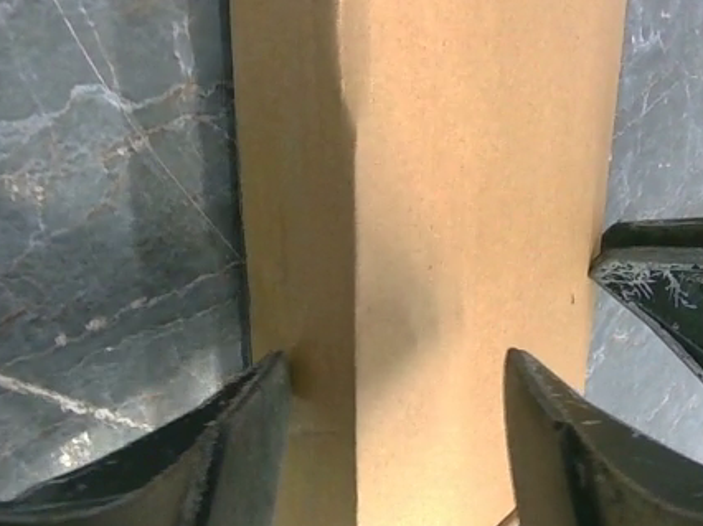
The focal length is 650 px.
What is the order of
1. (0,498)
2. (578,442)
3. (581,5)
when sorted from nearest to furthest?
(578,442) → (0,498) → (581,5)

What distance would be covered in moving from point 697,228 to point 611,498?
170 mm

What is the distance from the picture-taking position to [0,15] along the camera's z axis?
4.52 inches

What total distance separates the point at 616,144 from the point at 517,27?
14.4 cm

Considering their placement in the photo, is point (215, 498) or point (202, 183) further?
point (202, 183)

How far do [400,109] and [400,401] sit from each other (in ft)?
0.221

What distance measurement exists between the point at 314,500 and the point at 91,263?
0.074 meters

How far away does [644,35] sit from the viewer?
282 mm

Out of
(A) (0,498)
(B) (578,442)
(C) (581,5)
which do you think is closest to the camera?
(B) (578,442)

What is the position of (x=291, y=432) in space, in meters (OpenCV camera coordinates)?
(-0.014, 0.041, 0.155)

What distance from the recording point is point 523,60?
16.8cm

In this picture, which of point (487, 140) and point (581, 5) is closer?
point (487, 140)

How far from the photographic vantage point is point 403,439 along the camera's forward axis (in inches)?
6.21

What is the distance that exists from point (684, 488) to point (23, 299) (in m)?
0.116

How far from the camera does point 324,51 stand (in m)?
0.124

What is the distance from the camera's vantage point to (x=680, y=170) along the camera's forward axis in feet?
1.135

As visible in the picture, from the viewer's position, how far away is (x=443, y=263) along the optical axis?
0.510 ft

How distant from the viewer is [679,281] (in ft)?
0.680

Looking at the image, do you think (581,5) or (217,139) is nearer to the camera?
(217,139)

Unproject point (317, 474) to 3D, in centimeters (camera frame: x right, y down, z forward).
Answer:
(-0.8, 5.0, 15.2)

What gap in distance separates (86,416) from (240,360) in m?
0.038

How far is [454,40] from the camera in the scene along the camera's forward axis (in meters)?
0.145

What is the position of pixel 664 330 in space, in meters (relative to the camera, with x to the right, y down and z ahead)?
(0.109, 0.024, 0.217)
